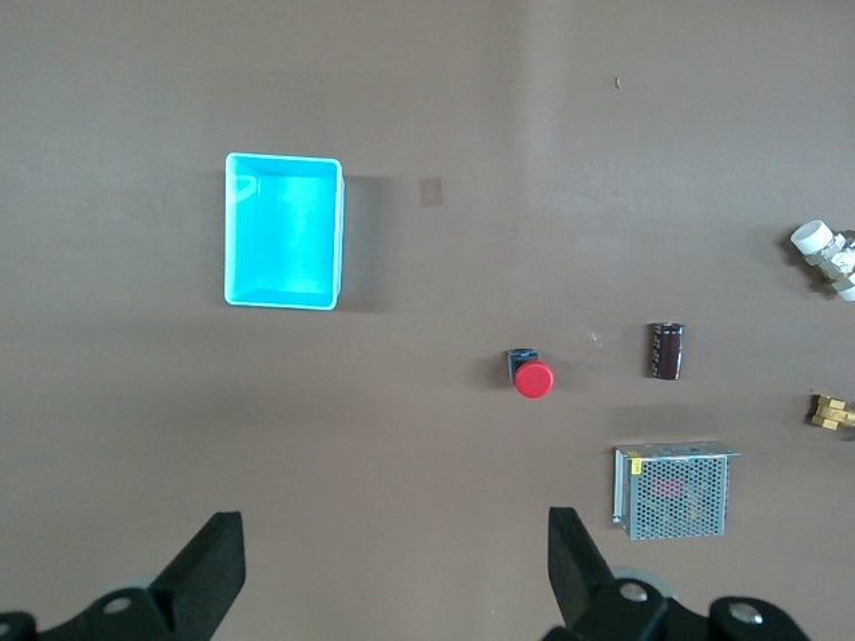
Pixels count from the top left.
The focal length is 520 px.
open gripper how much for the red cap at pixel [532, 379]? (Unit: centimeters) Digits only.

3.9

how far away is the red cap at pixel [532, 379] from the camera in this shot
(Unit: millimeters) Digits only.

517

